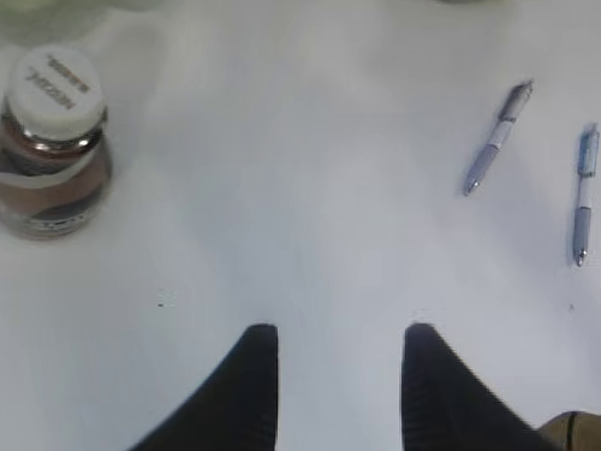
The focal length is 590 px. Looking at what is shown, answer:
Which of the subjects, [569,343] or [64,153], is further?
[569,343]

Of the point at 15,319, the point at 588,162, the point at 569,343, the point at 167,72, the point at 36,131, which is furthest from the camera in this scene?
the point at 588,162

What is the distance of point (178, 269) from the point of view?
382 mm

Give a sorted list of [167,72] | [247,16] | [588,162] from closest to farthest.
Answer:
1. [167,72]
2. [247,16]
3. [588,162]

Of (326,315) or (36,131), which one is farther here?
(326,315)

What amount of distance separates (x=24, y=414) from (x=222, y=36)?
27.3 cm

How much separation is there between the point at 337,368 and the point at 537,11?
405mm

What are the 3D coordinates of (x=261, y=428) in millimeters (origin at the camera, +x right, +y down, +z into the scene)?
(-6, 33, 98)

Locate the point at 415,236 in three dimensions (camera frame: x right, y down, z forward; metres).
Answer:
(0.090, 0.008, 0.458)

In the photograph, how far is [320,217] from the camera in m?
0.43

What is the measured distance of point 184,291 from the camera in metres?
0.38

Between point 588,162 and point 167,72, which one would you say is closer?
point 167,72

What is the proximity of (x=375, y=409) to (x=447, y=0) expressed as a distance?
35.3 cm

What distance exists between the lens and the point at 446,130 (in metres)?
0.49

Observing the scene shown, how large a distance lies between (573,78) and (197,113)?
38.2cm

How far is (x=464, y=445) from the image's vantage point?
0.250ft

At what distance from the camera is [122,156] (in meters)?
0.38

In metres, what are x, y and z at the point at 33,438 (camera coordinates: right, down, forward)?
(-0.144, 0.115, 0.334)

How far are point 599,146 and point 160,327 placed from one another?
446mm

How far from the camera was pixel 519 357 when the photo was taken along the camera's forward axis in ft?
1.55

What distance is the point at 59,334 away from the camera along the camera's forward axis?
0.35 metres

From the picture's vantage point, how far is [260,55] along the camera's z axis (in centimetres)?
43.7

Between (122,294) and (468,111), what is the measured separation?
12.67 inches
